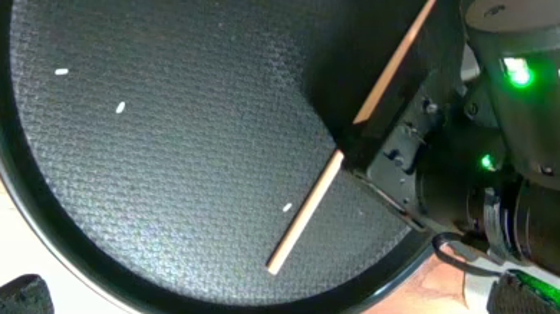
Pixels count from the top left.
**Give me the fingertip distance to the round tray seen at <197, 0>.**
The fingertips are 22.9cm from the round tray.

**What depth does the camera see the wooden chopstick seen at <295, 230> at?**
The camera is 32.1cm from the wooden chopstick seen at <295, 230>.

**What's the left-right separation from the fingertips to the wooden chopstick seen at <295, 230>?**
Something like 1.6cm to the right.

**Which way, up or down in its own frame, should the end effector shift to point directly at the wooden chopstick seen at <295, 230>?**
For pointing at the wooden chopstick seen at <295, 230>, the required vertical shift in gripper coordinates is down.

